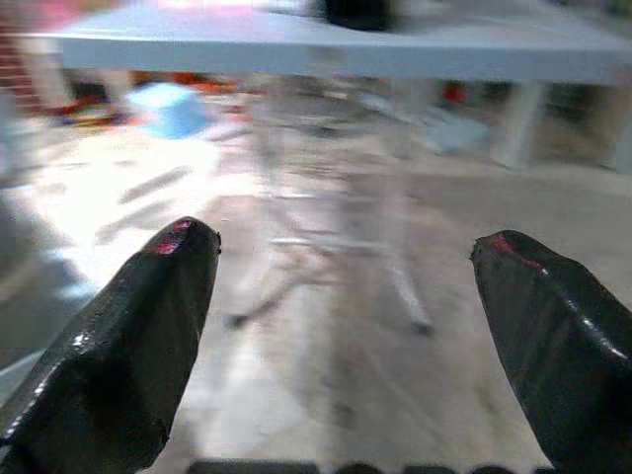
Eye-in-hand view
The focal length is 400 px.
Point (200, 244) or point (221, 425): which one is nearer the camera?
point (200, 244)
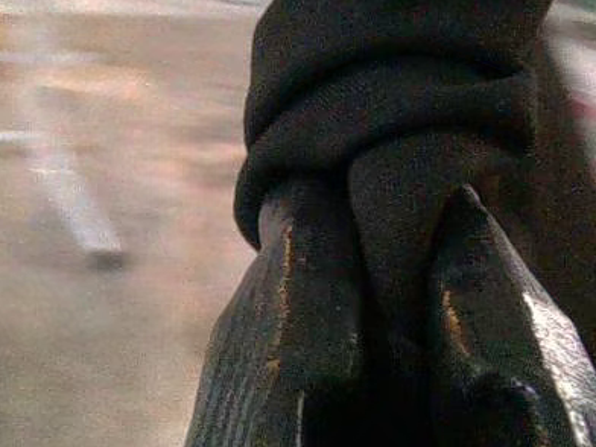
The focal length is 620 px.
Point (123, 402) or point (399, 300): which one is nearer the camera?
point (399, 300)
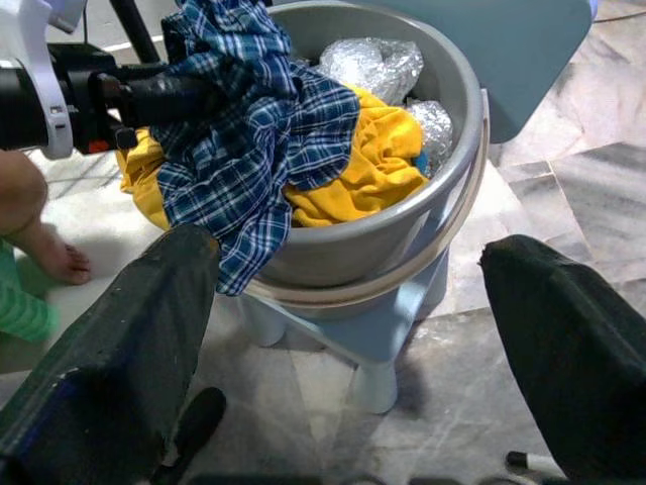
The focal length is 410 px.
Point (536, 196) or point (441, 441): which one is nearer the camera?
point (441, 441)
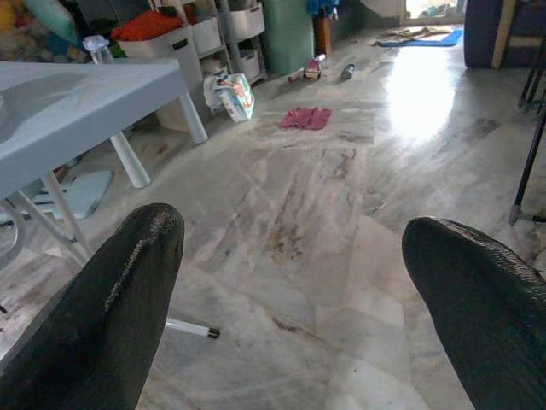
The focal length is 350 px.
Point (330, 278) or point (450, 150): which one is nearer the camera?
point (330, 278)
